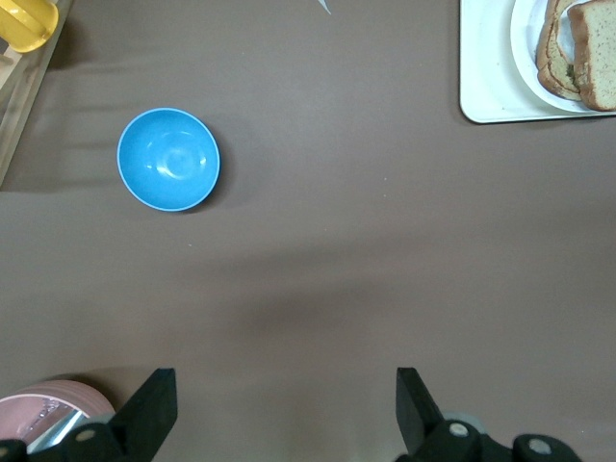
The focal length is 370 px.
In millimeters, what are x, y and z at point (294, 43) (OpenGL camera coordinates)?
(-24, 270, -524)

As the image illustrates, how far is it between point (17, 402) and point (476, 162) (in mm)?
778

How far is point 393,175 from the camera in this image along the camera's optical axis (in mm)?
560

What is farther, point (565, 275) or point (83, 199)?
point (565, 275)

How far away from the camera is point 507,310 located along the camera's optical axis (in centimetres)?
60.1

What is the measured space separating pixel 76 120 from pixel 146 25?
169 mm

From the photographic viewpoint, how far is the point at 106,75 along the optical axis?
1.719 ft

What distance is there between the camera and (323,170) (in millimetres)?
555

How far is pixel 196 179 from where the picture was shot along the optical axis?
0.539 m

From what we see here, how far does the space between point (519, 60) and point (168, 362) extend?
69.8cm

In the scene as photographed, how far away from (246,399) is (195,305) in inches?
7.16

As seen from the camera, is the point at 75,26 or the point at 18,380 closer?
the point at 75,26

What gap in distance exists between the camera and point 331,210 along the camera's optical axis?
0.566 m

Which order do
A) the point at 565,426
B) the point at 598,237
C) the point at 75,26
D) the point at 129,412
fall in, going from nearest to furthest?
the point at 129,412 < the point at 75,26 < the point at 598,237 < the point at 565,426

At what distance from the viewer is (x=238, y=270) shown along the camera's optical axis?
578mm

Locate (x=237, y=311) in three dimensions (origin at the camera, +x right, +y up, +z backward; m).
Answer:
(-0.117, -0.120, -0.590)

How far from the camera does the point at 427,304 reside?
1.959ft
